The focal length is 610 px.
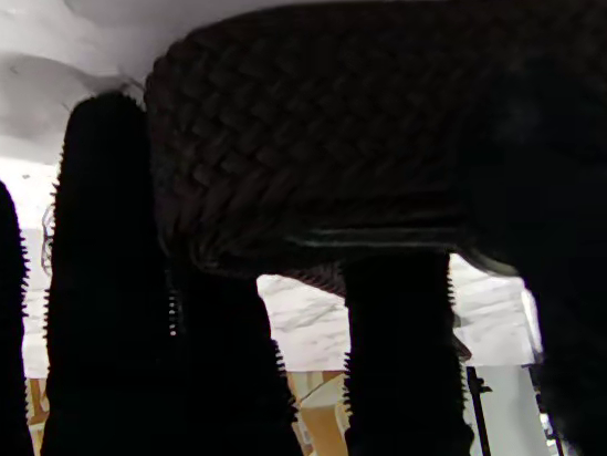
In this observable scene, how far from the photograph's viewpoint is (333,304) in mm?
354

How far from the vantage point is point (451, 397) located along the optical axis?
0.12 m

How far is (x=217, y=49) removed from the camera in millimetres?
90

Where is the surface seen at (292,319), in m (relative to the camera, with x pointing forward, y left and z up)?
(0.372, 0.008, -0.055)

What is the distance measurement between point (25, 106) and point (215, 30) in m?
0.05

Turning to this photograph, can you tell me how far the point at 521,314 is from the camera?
19.31 inches

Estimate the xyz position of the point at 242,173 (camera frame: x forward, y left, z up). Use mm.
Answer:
(83, 9, 8)

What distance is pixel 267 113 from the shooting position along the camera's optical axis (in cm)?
8.5

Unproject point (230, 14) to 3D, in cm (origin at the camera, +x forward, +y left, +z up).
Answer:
(9.7, 1.2, 3.5)

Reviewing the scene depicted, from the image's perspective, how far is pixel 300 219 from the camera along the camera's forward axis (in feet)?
0.28

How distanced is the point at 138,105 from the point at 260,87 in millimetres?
39

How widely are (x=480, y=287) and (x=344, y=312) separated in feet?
0.27

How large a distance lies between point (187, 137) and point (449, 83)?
0.04 m

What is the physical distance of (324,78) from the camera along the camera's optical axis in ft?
0.28

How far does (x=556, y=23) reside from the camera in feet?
0.32

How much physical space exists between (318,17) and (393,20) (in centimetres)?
1.1

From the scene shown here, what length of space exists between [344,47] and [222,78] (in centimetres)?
1.8

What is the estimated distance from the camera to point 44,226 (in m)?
0.17
